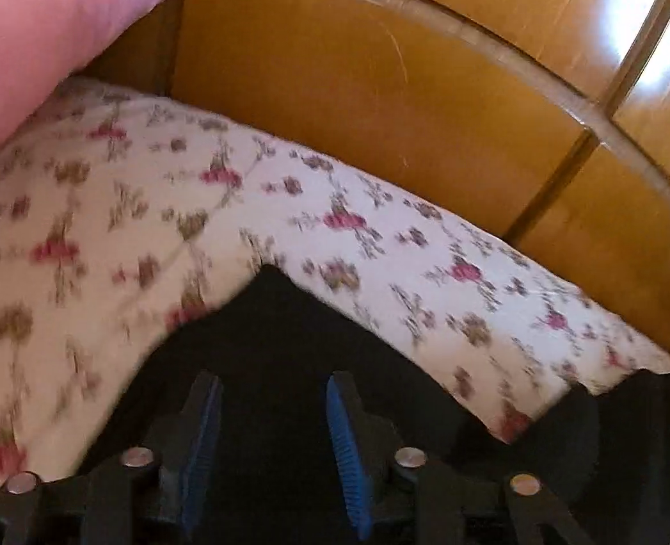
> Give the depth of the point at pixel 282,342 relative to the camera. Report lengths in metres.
0.179 meters
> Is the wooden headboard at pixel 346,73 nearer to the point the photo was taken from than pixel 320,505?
No
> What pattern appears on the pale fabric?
Small flowers and sprigs
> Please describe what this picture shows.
A gripper with two blue-padded fingers is positioned over dark fabric lying on a floral cloth, beside a glossy brown paneled surface.
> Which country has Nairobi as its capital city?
Nairobi is the capital city of Kenya.
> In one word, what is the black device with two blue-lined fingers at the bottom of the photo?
Gripper
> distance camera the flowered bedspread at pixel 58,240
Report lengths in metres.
0.164 meters
